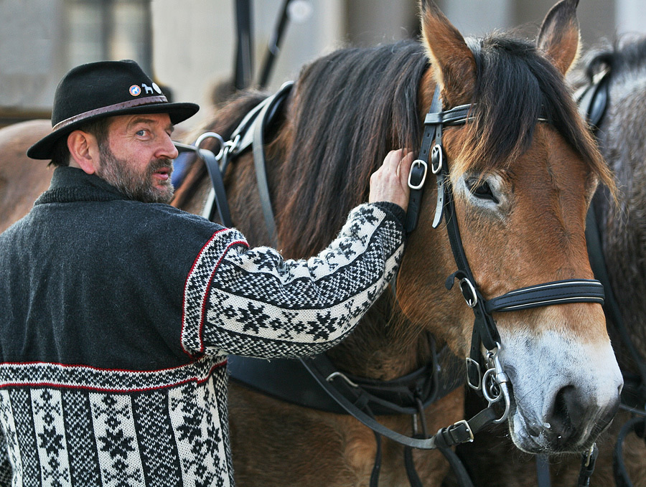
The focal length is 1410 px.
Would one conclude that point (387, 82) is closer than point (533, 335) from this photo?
No

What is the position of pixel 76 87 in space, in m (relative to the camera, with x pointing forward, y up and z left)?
(3.17, 0.35, 0.55)

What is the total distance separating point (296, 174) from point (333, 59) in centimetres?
41

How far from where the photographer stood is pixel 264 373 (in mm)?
3828

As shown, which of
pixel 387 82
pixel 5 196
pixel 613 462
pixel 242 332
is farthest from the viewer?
pixel 5 196

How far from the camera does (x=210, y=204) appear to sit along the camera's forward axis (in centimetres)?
412

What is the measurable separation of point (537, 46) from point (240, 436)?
133 centimetres

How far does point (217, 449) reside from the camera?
3135mm

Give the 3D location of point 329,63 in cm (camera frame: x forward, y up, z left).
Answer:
(403, 51, -2)

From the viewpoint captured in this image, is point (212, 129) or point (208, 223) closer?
point (208, 223)

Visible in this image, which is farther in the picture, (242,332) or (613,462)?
(613,462)

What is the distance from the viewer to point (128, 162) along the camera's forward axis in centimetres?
322

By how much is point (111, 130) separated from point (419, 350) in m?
1.28

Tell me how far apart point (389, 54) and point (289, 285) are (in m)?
1.10

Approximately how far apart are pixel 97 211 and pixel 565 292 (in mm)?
1022

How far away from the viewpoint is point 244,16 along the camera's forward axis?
9.05m

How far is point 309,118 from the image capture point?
389 centimetres

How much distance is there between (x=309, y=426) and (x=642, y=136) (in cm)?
134

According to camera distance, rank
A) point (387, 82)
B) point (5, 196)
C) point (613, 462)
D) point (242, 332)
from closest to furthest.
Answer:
point (242, 332) → point (387, 82) → point (613, 462) → point (5, 196)

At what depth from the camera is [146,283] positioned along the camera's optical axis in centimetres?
292

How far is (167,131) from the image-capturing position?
350 cm

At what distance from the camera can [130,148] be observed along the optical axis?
3236 mm

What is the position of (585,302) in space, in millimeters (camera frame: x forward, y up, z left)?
(2904, -121, -540)
